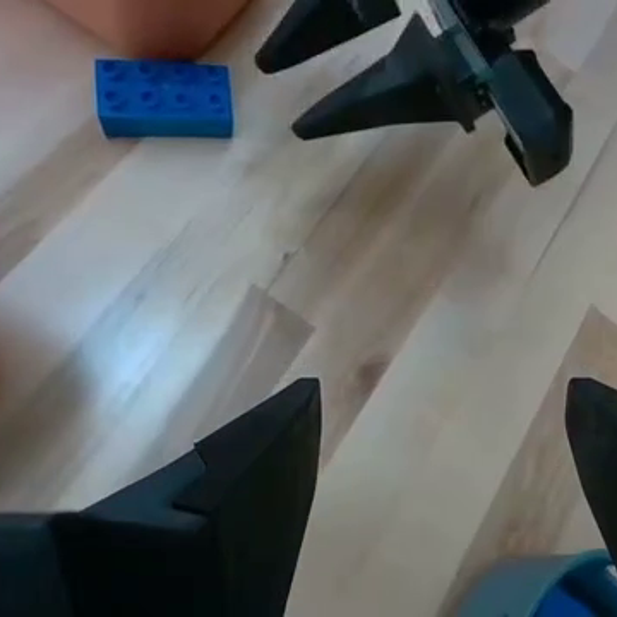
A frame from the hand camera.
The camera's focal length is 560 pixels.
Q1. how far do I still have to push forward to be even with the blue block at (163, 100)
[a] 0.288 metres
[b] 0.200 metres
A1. [b] 0.200 metres

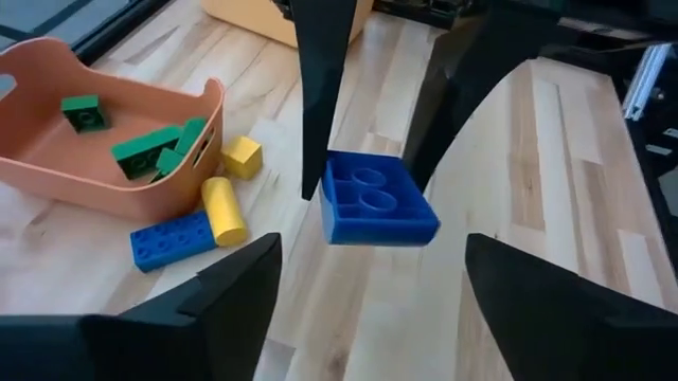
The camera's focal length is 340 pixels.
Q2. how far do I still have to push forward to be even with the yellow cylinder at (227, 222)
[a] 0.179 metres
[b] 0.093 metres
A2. [a] 0.179 metres

